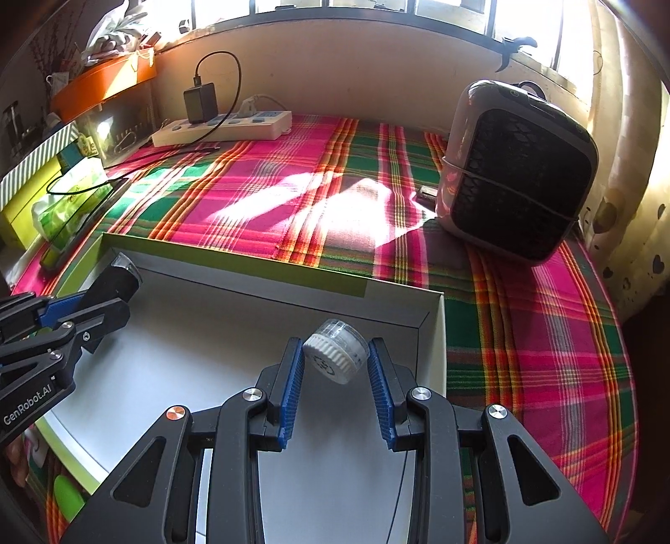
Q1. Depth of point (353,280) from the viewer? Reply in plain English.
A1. The depth is 4.8 inches.

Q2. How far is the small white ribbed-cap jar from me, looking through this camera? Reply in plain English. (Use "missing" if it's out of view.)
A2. Looks like 4.1 inches.

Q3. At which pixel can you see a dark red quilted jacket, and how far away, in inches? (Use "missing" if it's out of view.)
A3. missing

